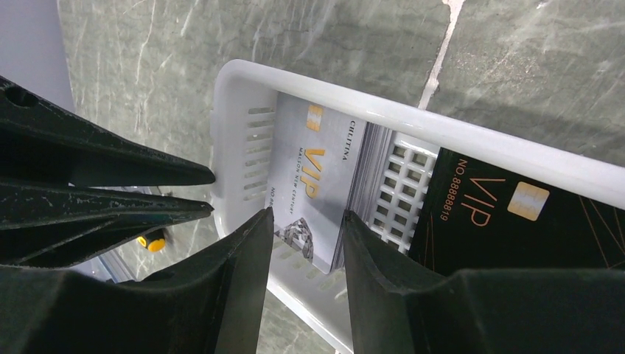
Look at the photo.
**How far should you strafe to line up with the black VIP card seen at [502, 221]?
1. right by 7.0 cm 2. left by 7.0 cm**
1

**Please estimate the fingertips' distance from the basket seen at [311, 291].
1. 0.4 cm 2. 3.7 cm 3. 0.8 cm 4. 1.7 cm**
2

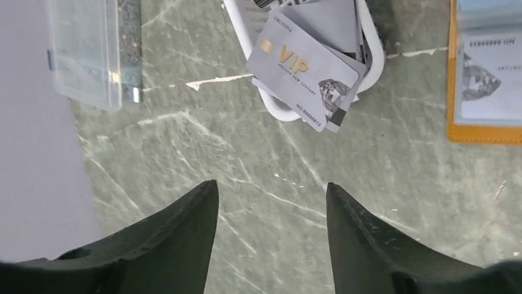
**How far should you strafe to line up with the card holder seen at [520, 127]?
1. right by 15.6 cm 2. left by 15.6 cm**
1

**Please estimate the fingertips' distance from the white basket seen at [249, 17].
1. 39.6 cm 2. 55.7 cm 3. 20.0 cm 4. 28.2 cm**
3

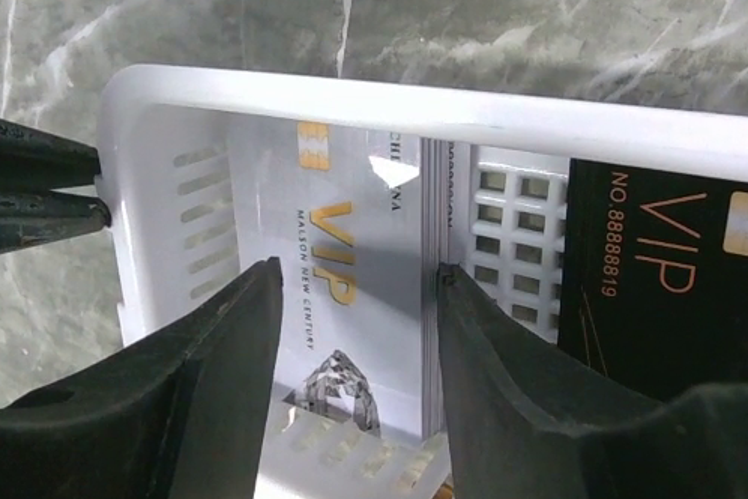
**How far should you strafe to line up with the black VIP card seen at [741, 283]?
1. right by 6.7 cm 2. left by 6.7 cm**
1

**Please estimate the fingertips' distance from the basket seen at [352, 498].
1. 8.4 cm 2. 3.1 cm 3. 1.9 cm 4. 5.1 cm**
4

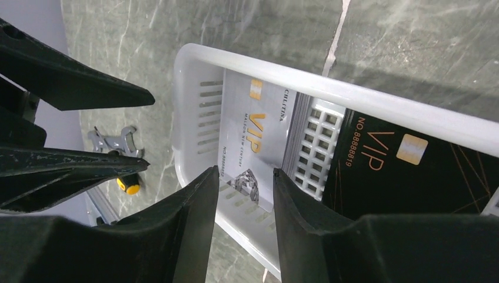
**How far should you strafe to line up with the black VIP card seen at [402, 172]?
1. left by 7.1 cm 2. right by 7.1 cm**
2

**Please estimate the fingertips' distance from the basket seen at [246, 222].
1. 2.2 cm 2. 3.3 cm 3. 7.2 cm 4. 4.8 cm**
2

